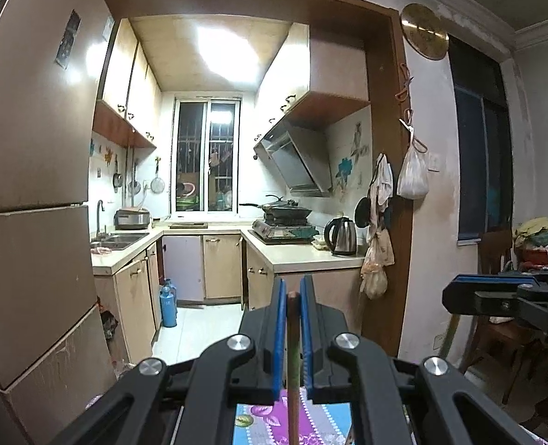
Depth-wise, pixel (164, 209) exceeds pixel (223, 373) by 294 centimeters.
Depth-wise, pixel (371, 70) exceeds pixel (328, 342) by 126 centimeters.
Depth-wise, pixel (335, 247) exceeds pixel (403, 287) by 36 centimeters.
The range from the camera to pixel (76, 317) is 67 centimeters.
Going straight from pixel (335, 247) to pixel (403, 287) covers 48 centimeters.
